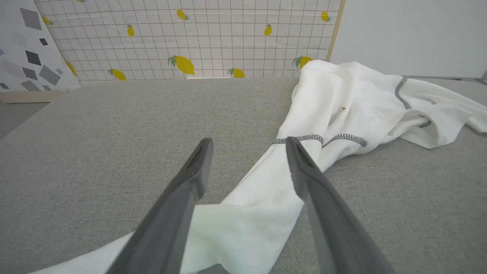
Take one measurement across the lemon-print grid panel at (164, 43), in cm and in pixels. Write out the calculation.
Physical size ≈ 127.3 cm
Edges: (55, 43), (333, 43)
Size in the image = 333 - 55 = 278 px
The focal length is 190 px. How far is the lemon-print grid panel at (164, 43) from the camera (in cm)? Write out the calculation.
Distance from the camera = focal length · physical size / size in the image = 190 · 127.3 / 278 = 87.0 cm
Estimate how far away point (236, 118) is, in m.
0.283
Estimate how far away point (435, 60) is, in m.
1.060
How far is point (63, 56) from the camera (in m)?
0.851
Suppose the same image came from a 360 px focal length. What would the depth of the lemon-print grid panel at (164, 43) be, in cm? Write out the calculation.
Distance from the camera = focal length · physical size / size in the image = 360 · 127.3 / 278 = 164.8 cm
